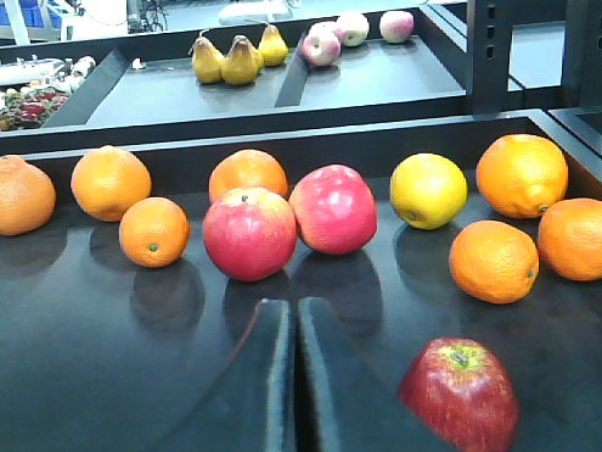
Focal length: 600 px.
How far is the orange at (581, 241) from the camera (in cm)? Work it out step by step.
Real span: about 7.4 cm
Edge pixels: (581, 197), (581, 280)
Apparent span = 280 - 197 = 83 px
Distance from the camera = focal length * real span / apparent span = 600 * 7.4 / 83 = 53.5 cm
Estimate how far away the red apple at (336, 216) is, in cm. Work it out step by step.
Real span: about 9.0 cm
Edge pixels: (320, 168), (348, 252)
Apparent span = sqrt((348 - 320)^2 + (252 - 168)^2) = 89 px
Distance from the camera = focal length * real span / apparent span = 600 * 9.0 / 89 = 60.7 cm
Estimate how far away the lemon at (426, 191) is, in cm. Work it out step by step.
Real span: about 8.0 cm
Edge pixels: (390, 191), (467, 191)
Apparent span = 467 - 390 = 77 px
Distance from the camera = focal length * real span / apparent span = 600 * 8.0 / 77 = 62.3 cm
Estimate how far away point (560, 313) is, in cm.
52.0
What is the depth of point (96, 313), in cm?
59.1
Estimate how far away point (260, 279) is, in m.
0.61
